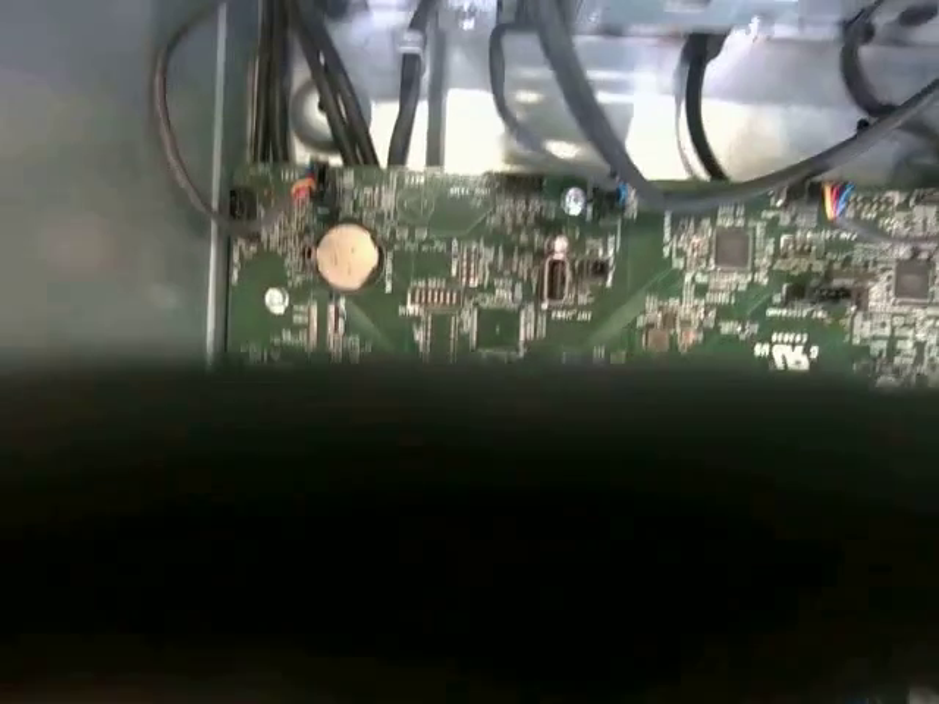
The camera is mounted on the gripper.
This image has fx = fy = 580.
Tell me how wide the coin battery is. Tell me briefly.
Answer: I'd say 0.020 m.
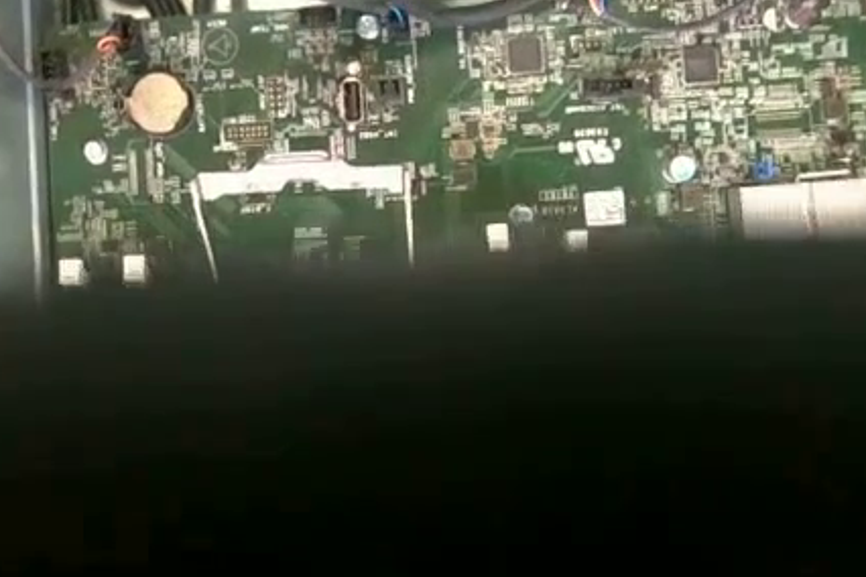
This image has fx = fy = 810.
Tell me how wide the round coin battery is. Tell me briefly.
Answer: I'd say 0.022 m.
